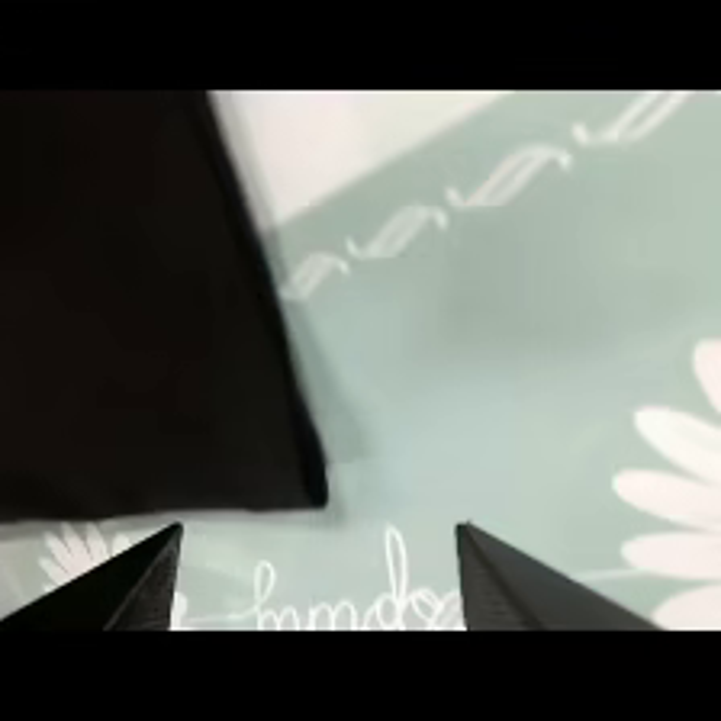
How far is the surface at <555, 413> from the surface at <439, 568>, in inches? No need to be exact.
3 inches
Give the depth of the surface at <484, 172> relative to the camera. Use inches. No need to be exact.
8 inches
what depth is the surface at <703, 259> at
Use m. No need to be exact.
0.18 metres
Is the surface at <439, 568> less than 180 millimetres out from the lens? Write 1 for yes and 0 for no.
0
